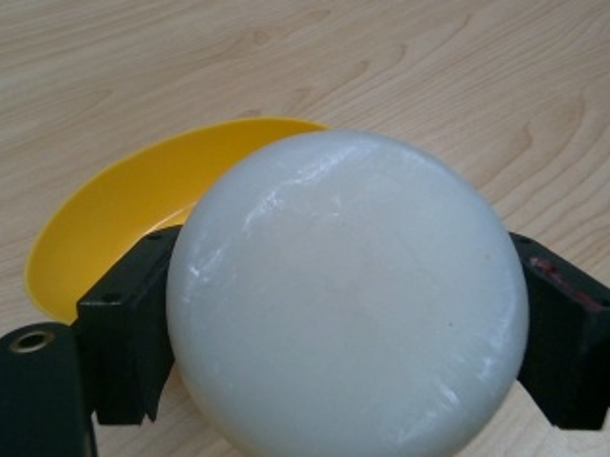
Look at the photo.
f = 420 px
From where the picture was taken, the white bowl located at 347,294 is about 5.9 centimeters away.
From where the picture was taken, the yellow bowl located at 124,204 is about 16.2 centimeters away.
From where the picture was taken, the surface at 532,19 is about 30.8 centimeters away.
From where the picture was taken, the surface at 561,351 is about 7.0 centimeters away.
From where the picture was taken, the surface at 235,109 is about 24.7 centimeters away.
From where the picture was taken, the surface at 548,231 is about 21.9 centimeters away.
